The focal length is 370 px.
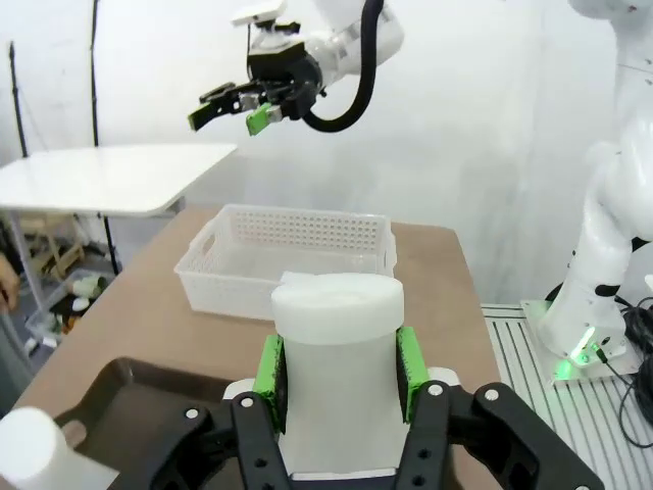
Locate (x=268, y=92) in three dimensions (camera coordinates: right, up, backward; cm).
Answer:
(-6.7, 18.5, -40.4)

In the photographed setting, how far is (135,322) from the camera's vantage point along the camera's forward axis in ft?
1.544

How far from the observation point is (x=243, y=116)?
1.497 m

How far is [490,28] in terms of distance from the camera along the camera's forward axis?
1.114m

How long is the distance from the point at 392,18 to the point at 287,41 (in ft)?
0.530

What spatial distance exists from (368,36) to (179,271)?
0.393 metres

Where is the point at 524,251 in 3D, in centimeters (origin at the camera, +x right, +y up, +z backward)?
(87.0, -0.8, -145.8)

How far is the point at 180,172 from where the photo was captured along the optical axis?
103.9 cm

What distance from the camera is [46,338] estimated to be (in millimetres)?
1426

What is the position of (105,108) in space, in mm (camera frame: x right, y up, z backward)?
(-1177, 753, -1628)

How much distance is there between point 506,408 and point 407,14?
1442 mm

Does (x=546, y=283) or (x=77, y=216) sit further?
(x=77, y=216)

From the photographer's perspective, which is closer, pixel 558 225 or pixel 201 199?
pixel 558 225

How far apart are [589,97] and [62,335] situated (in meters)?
2.605

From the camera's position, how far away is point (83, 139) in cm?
177.1

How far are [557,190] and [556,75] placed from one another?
0.475m

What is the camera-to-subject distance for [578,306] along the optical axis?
0.548 m

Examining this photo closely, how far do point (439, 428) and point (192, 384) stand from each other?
346 millimetres

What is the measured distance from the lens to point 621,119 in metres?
0.402

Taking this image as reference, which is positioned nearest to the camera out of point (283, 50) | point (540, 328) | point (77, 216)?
point (283, 50)

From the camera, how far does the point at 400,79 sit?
50.74 inches

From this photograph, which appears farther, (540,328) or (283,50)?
(540,328)

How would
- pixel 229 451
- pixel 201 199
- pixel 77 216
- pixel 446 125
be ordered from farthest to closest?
pixel 77 216 > pixel 201 199 > pixel 446 125 > pixel 229 451
